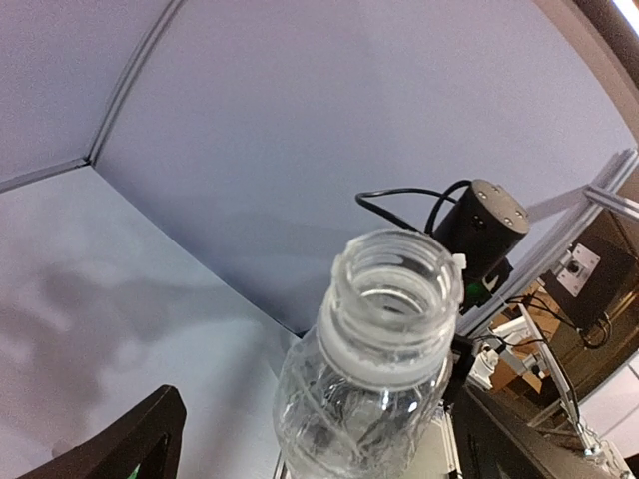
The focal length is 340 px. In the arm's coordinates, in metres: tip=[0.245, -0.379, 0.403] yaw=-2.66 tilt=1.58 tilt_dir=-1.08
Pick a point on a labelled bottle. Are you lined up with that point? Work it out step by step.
Labelled bottle: pixel (364, 378)
Where the gripper would land if lowered straight down: below the image
Offset right in the image ~ -0.014 m
Offset up in the image ~ -0.015 m, ignoring height (the point only appears above the landing spot because of the viewpoint)
Image right, in the arm's axes = (cos(yaw), sin(yaw)) = (cos(-2.66), sin(-2.66)) = (-0.886, -0.463)
Image up, in the arm's axes = (-sin(yaw), cos(yaw)) = (0.463, -0.886)
Move = offset right * image right + offset up * image up = -0.014 * (-0.886, -0.463) + (-0.015) * (0.463, -0.886) = (0.005, 0.020) m
Goal = tip + move = (0.245, -0.379) + (0.005, 0.020) = (0.250, -0.359) m
Length of the move = sqrt(0.005**2 + 0.020**2) = 0.021 m
Lined up (within 0.02 m)? 0.021 >= 0.02, so no
